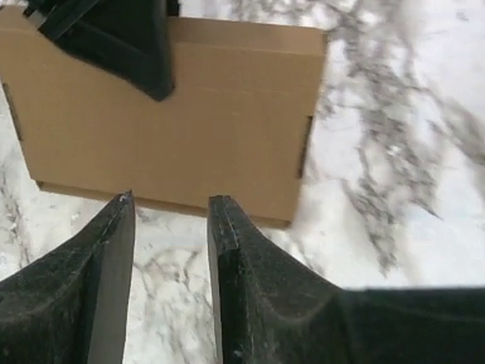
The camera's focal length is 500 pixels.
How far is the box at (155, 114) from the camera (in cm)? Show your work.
Physical size ≈ 19.7 cm
Edges: (9, 102), (310, 128)
Apparent size = √((310 − 9)² + (128 − 102)²) = 302 px
Depth = focal length × physical size / apparent size = 500 × 19.7 / 302 = 32.6 cm
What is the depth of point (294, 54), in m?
0.27
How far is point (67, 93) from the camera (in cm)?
31.7
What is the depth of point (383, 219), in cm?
35.9
